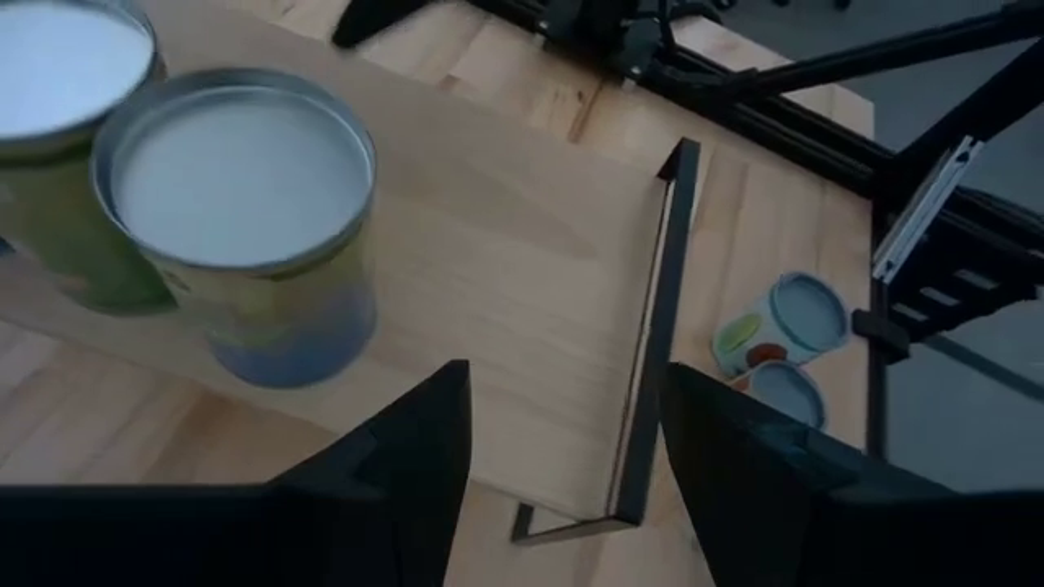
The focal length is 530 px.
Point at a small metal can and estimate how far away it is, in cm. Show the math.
Position in the image: (791, 326)
Opposite edges: (714, 356), (839, 297)
Apparent span = √((839 - 714)² + (356 - 297)²) = 138 px
Real span ≈ 10.4 cm
Distance from the camera = focal length · real span / apparent span = 530 · 10.4 / 138 = 39.9 cm
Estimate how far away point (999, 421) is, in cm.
166.1
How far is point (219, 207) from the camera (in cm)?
13.6
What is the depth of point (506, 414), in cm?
22.5
